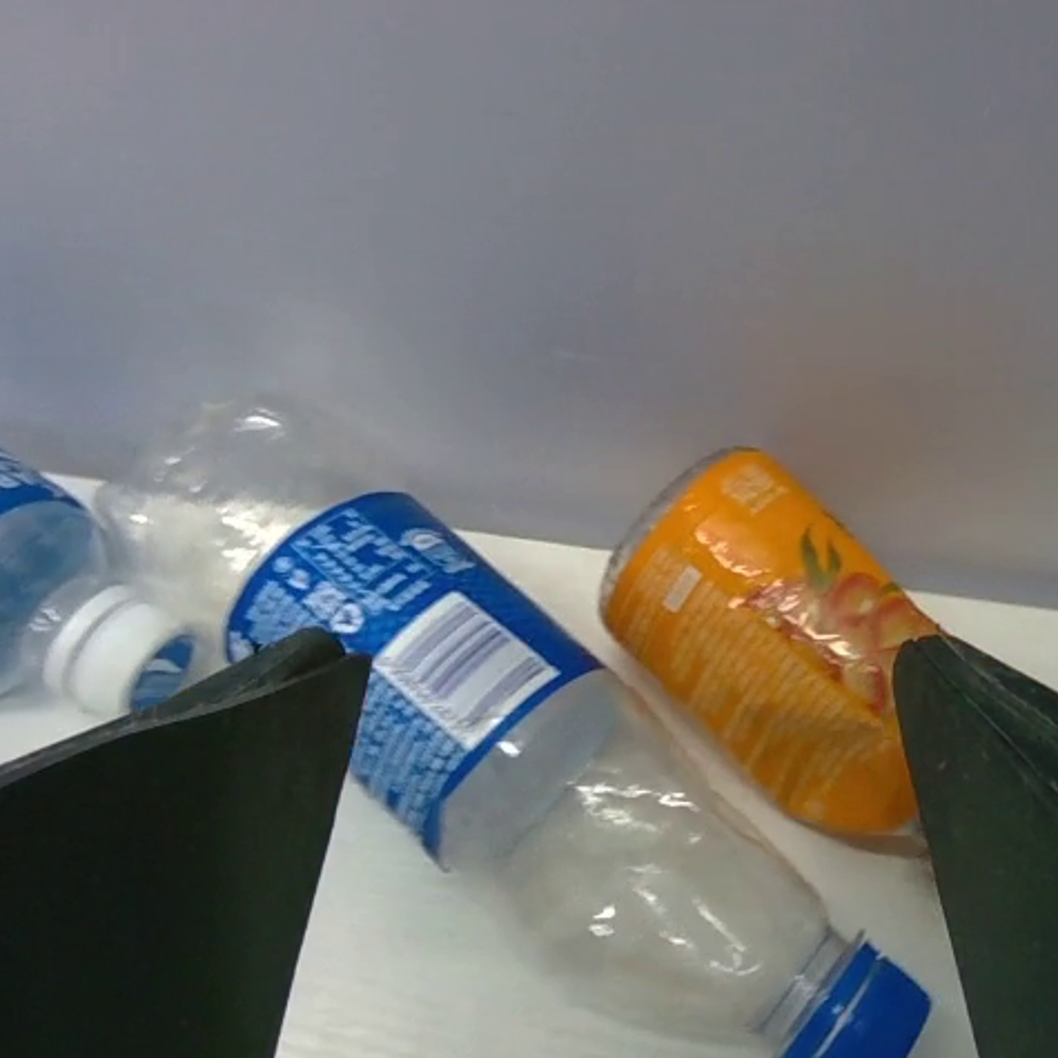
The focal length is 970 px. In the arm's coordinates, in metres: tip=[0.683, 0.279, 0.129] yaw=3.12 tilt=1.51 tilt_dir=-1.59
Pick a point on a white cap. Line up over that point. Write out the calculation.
White cap: pixel (119, 658)
Going straight down, the gripper lands at: (629, 833)
Gap right in the picture ≈ -0.130 m
Gap up in the picture ≈ 0.045 m
Picture right, in the arm's axes = (cos(yaw), sin(yaw)) = (cos(3.12), sin(3.12)) = (-1.000, 0.022)
Picture up, in the arm's axes = (-sin(yaw), cos(yaw)) = (-0.022, -1.000)
Move = gap right * picture right + gap up * picture up = -0.130 * (-1.000, 0.022) + 0.045 * (-0.022, -1.000) = (0.129, -0.048) m
Target = tip + move = (0.683, 0.279) + (0.129, -0.048) = (0.812, 0.231) m
Distance to move = sqrt(0.129^2 + (-0.048)^2) = 0.138 m
Lined up already (within 0.02 m)? 0.138 >= 0.02, so no
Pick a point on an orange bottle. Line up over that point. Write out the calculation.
Orange bottle: pixel (753, 606)
Going straight down, the gripper lands at: (629, 833)
Gap right in the picture ≈ 0.027 m
Gap up in the picture ≈ 0.039 m
Picture right, in the arm's axes = (cos(yaw), sin(yaw)) = (cos(3.12), sin(3.12)) = (-1.000, 0.022)
Picture up, in the arm's axes = (-sin(yaw), cos(yaw)) = (-0.022, -1.000)
Move = gap right * picture right + gap up * picture up = 0.027 * (-1.000, 0.022) + 0.039 * (-0.022, -1.000) = (-0.028, -0.038) m
Target = tip + move = (0.683, 0.279) + (-0.028, -0.038) = (0.655, 0.241) m
Distance to move = sqrt((-0.028)^2 + (-0.038)^2) = 0.047 m
Lined up already (within 0.02 m)? 0.047 >= 0.02, so no
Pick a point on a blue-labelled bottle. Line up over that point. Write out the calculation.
Blue-labelled bottle: pixel (517, 758)
Going straight down, the gripper lands at: (629, 833)
Gap right in the picture ≈ -0.023 m
Gap up in the picture ≈ 0.006 m
Picture right, in the arm's axes = (cos(yaw), sin(yaw)) = (cos(3.12), sin(3.12)) = (-1.000, 0.022)
Picture up, in the arm's axes = (-sin(yaw), cos(yaw)) = (-0.022, -1.000)
Move = gap right * picture right + gap up * picture up = -0.023 * (-1.000, 0.022) + 0.006 * (-0.022, -1.000) = (0.023, -0.007) m
Target = tip + move = (0.683, 0.279) + (0.023, -0.007) = (0.706, 0.272) m
Distance to move = sqrt(0.023^2 + (-0.007)^2) = 0.024 m
Lined up already (within 0.02 m)? 0.024 >= 0.02, so no
